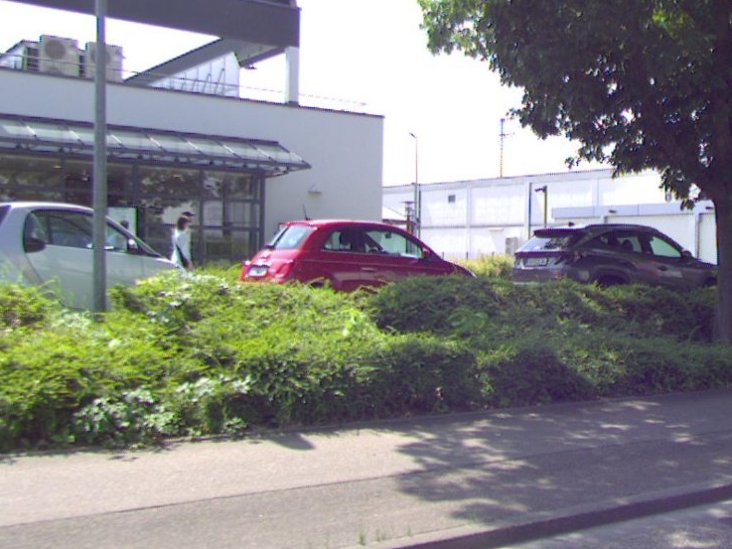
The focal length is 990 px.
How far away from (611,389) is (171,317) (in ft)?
15.0

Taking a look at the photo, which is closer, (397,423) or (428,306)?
(397,423)

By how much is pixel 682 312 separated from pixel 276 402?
771 centimetres

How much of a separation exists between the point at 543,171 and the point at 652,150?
174 ft

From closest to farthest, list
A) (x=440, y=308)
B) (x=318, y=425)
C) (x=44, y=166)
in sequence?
(x=318, y=425)
(x=440, y=308)
(x=44, y=166)

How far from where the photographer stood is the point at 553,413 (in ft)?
30.4

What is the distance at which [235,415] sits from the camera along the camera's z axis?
8.29 meters

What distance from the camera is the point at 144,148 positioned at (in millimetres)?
26304

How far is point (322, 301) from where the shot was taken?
1081 cm

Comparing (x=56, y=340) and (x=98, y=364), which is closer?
(x=98, y=364)

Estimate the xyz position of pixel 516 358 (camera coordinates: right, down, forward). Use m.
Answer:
(1.51, 0.81, 9.72)

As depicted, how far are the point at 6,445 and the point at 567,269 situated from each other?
32.5 feet

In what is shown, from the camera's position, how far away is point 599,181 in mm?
61097

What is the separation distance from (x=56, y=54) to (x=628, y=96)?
68.5 feet

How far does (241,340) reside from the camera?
911 cm

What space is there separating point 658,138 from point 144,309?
728 cm

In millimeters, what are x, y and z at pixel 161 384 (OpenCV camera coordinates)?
(-1641, 870, 8450)

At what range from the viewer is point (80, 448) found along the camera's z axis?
296 inches

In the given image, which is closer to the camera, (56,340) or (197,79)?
(56,340)

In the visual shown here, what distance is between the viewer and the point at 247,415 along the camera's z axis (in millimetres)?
8342

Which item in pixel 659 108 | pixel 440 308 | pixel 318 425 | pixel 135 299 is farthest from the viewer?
pixel 659 108

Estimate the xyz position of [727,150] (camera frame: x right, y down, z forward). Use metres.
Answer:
(5.08, -1.69, 13.29)

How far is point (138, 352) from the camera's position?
8.56 meters
